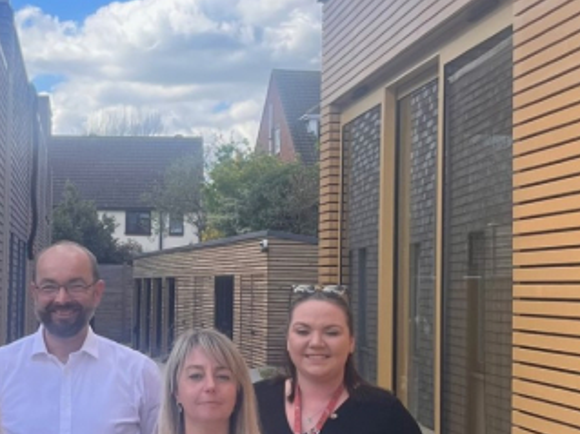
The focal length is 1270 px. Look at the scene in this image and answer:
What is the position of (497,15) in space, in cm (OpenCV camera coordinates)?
(96, -95, 613)

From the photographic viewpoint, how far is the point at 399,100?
813 cm

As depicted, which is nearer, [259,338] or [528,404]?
[528,404]

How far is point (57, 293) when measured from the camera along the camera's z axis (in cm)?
362

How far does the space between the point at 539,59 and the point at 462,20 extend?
4.10 ft

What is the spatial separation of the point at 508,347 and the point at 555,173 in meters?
0.99

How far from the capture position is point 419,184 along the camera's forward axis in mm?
7497

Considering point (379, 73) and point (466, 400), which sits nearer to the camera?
point (466, 400)

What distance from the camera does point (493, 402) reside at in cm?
607

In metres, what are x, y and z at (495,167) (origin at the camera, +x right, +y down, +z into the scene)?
(0.94, -0.23, 6.10)

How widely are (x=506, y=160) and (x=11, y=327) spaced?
1327cm

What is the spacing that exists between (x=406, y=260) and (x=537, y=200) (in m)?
2.49

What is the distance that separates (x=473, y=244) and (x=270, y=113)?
4313 centimetres

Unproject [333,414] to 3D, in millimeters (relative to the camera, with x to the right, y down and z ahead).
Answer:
(121, 573, 3751)

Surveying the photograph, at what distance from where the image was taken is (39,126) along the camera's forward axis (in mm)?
26859

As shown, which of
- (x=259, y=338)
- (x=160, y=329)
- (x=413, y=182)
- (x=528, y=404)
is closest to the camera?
(x=528, y=404)

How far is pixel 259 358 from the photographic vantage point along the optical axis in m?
19.5

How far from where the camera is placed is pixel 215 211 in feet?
120

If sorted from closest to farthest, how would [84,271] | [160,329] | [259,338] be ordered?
1. [84,271]
2. [259,338]
3. [160,329]

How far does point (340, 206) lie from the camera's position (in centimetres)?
970

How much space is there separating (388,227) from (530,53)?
9.23 ft

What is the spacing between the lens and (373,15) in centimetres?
833

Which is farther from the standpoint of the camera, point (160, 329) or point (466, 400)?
point (160, 329)
